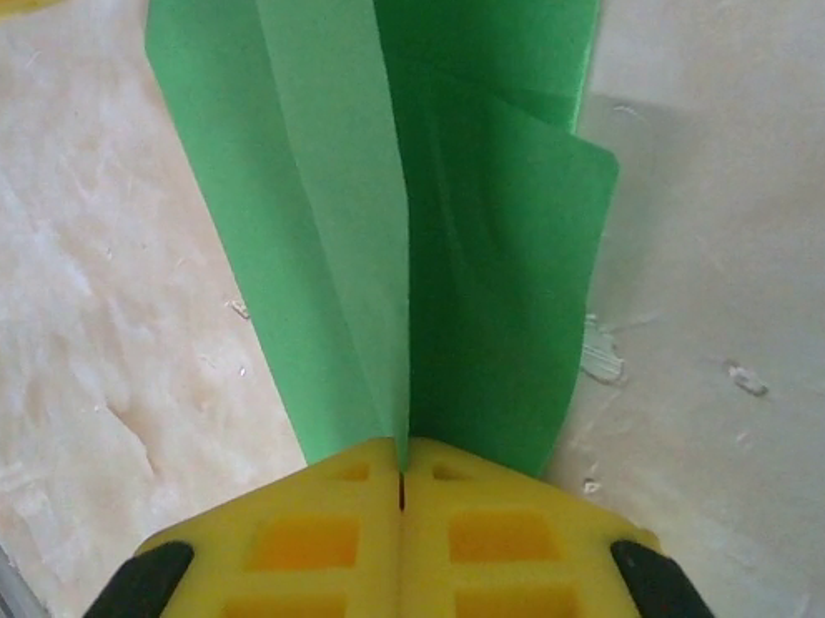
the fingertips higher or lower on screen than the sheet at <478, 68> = Lower
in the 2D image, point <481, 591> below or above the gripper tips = Below
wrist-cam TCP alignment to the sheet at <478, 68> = Right by 0.01 m / up by 0.05 m
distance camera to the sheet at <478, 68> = 0.08 m
